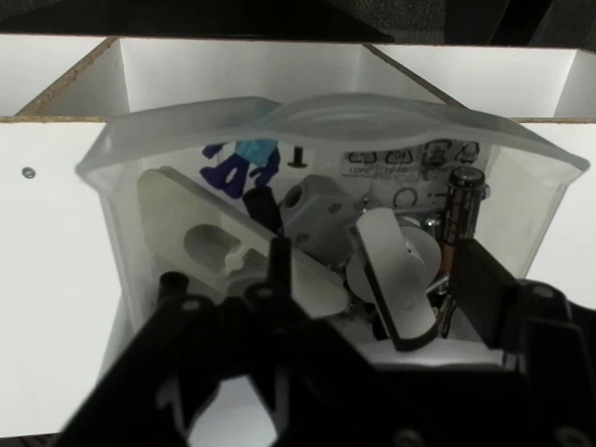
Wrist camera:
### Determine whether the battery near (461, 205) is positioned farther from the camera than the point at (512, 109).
no

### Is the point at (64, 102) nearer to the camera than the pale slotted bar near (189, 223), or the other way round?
The pale slotted bar near (189, 223), by the look of it.

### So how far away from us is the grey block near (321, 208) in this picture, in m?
Somewhere near 0.175 m.

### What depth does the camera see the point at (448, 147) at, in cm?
The point at (448, 147) sits about 18.1 cm away.

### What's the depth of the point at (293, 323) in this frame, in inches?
I'd estimate 4.0 in.

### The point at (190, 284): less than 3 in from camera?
no

